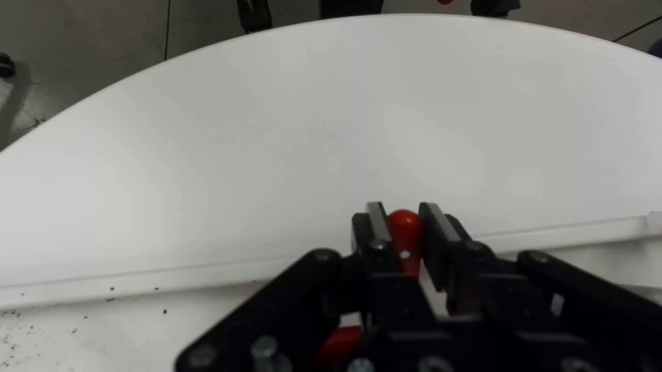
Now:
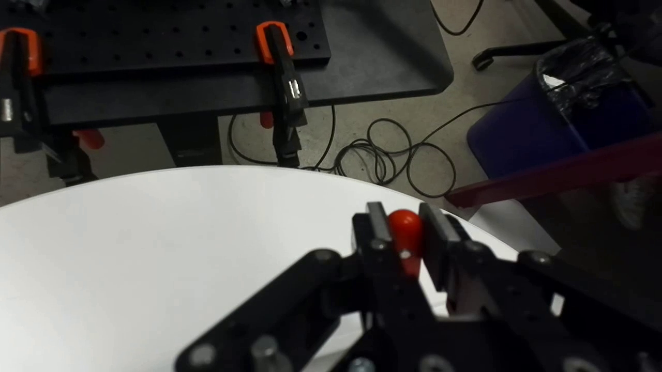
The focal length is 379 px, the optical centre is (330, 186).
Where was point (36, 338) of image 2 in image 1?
[239, 180]
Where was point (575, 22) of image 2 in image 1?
out of view
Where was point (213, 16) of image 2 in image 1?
out of view
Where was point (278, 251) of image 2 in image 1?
[495, 119]
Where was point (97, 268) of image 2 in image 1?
[296, 116]
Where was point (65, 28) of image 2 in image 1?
out of view
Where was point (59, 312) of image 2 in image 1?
[260, 157]
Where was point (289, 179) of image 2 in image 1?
[514, 31]
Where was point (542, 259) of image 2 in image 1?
on the gripper
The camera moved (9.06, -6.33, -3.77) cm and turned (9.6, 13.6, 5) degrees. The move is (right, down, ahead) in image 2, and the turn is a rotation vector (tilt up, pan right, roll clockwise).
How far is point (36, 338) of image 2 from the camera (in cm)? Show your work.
In image 1: (239, 180)
Lens distortion: small
Without the rotation = (239, 180) rotated by (-9.6, -13.6, -5) degrees = (137, 260)
Disparity in x = 137 - 36 = 101 px
Pixels from centre = 137 - 330 = -193 px
Depth = (focal length * move right - pixels from centre * move ahead) / disparity = (379 * 9.06 - (-193) * (-3.77)) / 101 = (3433.74 - 727.61) / 101 = 2706.13 / 101 = 26.8 cm
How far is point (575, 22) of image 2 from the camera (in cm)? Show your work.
In image 1: out of view, so can't triangulate
Depth ~ 129.3 cm
